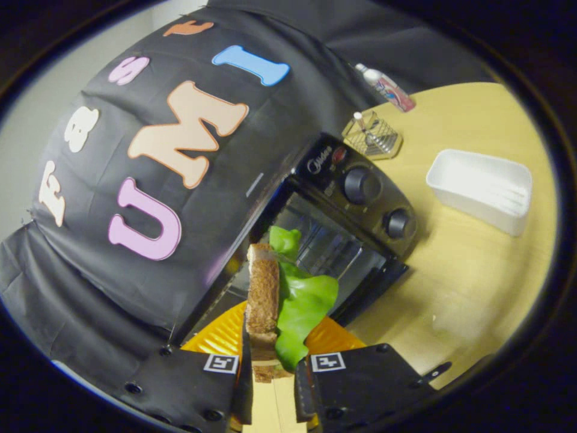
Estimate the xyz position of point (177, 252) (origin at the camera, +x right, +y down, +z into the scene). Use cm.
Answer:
(-38.6, 14.1, 59.7)

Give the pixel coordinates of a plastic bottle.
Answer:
(385, 88)

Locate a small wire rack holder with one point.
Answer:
(372, 137)

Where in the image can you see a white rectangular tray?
[481, 189]

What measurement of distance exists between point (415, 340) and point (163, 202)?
71.5 cm

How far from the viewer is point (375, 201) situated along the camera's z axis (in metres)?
0.17

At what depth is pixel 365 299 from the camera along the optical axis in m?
0.20

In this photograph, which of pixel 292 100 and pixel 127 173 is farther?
pixel 292 100

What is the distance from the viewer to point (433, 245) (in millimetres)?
202

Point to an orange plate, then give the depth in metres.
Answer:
[221,337], 0.080 metres

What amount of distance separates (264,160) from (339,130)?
0.32m

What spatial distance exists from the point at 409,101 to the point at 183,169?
2.286 feet

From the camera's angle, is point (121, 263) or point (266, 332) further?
point (121, 263)

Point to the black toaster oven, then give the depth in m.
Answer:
(347,198), 0.160 m

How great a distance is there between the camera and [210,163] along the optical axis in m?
0.57

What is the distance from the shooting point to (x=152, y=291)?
60.1 centimetres

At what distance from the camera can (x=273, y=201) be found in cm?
14.4

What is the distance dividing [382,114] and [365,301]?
66.1 cm

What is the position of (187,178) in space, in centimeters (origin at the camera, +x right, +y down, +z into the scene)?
(-31.6, -14.2, 55.4)

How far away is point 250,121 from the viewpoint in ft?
1.88

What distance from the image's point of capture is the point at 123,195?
499 millimetres

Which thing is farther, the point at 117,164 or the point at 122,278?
the point at 122,278

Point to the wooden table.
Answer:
(461, 282)
